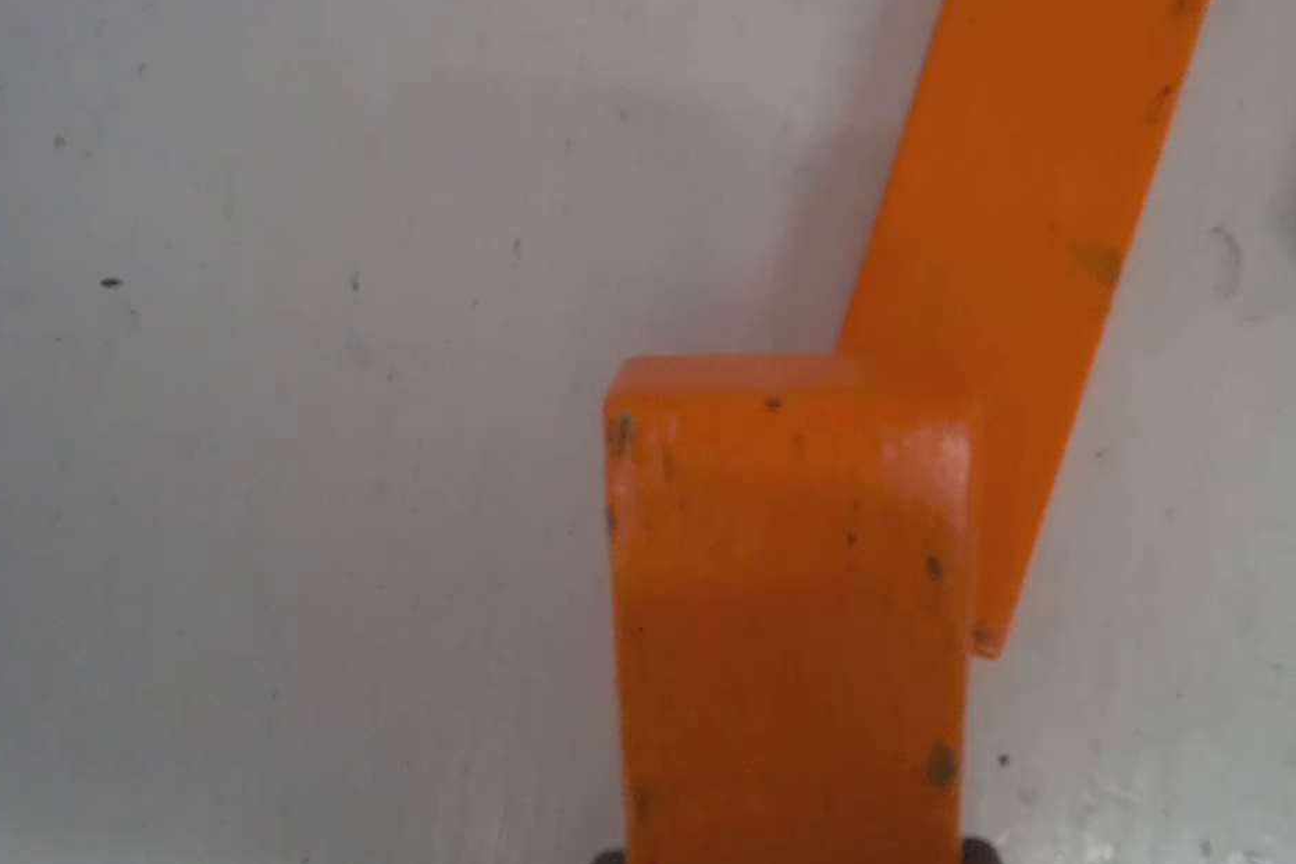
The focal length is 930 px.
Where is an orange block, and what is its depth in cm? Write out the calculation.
Pixel: (787, 789)
Endpoints: (623, 742), (961, 742)
Size in pixels = 961 - 623 = 338 px
True size ~ 2.5 cm
Depth = focal length * true size / size in pixels = 930 * 2.5 / 338 = 6.9 cm
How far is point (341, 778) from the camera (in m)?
0.123
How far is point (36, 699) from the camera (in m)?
0.124
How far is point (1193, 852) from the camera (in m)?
0.119
